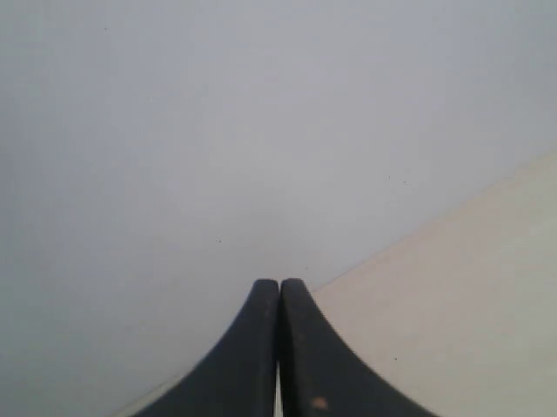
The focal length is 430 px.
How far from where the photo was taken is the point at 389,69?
2.016 ft

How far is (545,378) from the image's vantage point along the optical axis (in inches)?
13.79

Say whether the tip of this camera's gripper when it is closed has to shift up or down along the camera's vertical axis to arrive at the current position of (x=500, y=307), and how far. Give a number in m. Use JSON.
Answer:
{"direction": "down", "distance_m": 0.088}

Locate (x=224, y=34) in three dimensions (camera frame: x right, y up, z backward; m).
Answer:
(-0.064, 0.194, -0.530)

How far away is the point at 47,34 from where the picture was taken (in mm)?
498

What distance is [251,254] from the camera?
2.249 ft

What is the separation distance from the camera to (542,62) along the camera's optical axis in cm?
63.2

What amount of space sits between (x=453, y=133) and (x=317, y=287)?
0.326m

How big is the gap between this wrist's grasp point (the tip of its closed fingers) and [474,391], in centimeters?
34.5

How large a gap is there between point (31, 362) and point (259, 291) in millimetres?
726

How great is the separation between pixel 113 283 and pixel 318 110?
0.394 meters

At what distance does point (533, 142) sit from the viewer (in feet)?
2.196

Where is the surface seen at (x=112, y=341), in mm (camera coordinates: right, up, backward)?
(-257, -235, -676)

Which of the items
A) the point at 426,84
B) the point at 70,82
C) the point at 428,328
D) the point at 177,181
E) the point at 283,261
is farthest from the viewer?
the point at 283,261

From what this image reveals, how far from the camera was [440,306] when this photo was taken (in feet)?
1.657

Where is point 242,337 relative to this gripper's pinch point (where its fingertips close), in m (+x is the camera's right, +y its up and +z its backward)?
(-0.006, 0.003, 0.035)

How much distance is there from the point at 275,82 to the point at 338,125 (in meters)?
0.127

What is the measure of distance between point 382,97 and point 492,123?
0.580ft

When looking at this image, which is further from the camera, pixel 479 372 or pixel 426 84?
pixel 426 84

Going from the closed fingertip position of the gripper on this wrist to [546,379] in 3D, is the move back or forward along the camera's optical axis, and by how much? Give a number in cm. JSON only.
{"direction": "forward", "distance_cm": 22.8}

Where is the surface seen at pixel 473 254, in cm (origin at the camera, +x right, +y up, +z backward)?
(25.3, -8.0, -55.5)

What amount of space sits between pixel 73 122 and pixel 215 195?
0.662 feet

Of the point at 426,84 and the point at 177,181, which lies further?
the point at 426,84

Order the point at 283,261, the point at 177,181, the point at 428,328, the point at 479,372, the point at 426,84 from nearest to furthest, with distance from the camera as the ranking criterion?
the point at 479,372 < the point at 428,328 < the point at 177,181 < the point at 426,84 < the point at 283,261

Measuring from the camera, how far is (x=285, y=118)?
24.04 inches

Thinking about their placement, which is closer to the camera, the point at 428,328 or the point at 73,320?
the point at 428,328

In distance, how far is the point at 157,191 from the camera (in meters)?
0.589
